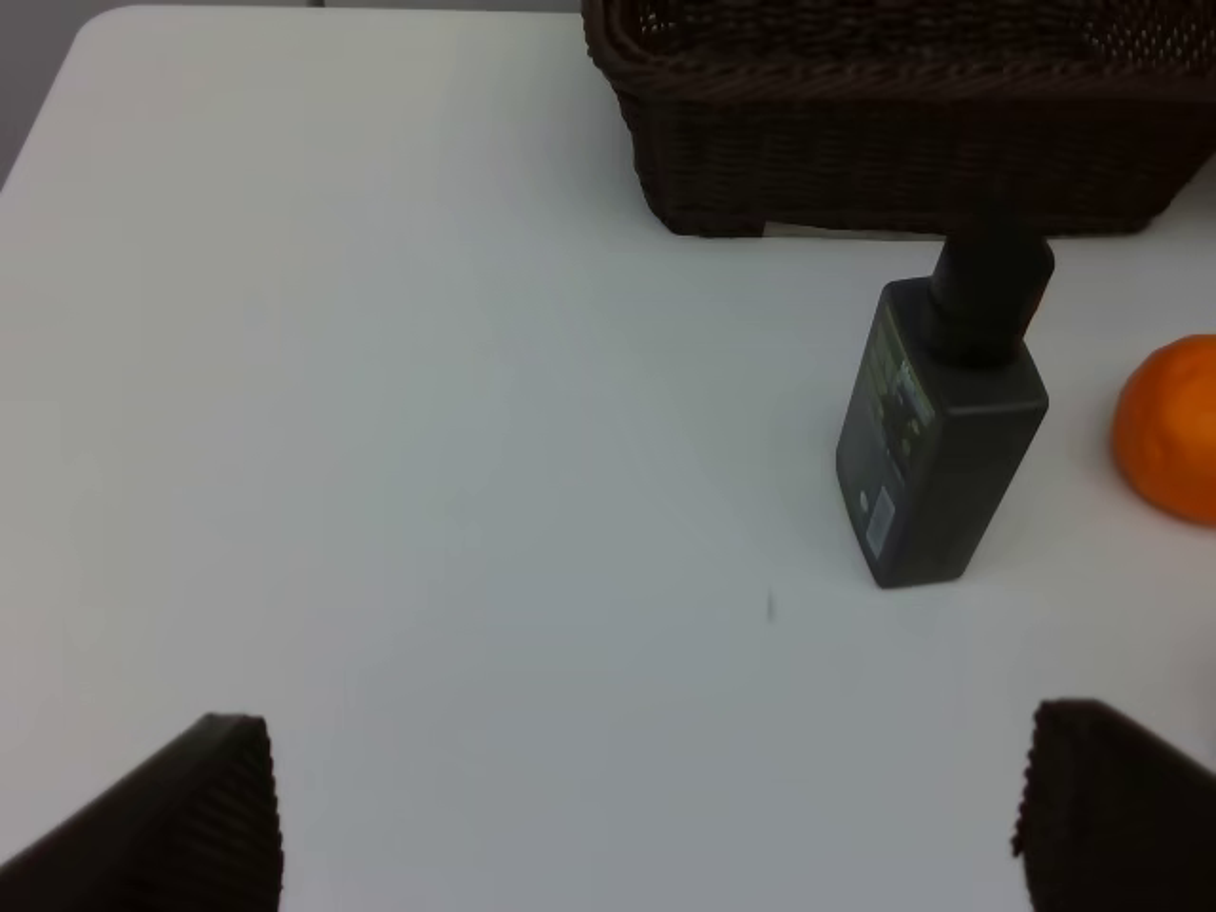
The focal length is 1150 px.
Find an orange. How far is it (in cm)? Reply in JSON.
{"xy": [1163, 437], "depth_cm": 43.8}
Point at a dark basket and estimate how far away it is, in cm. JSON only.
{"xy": [855, 114], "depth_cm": 47.4}
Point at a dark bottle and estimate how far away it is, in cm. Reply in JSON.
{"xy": [947, 407], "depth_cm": 35.5}
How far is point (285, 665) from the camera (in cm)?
40.9
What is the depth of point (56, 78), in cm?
64.0
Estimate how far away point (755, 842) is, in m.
0.372
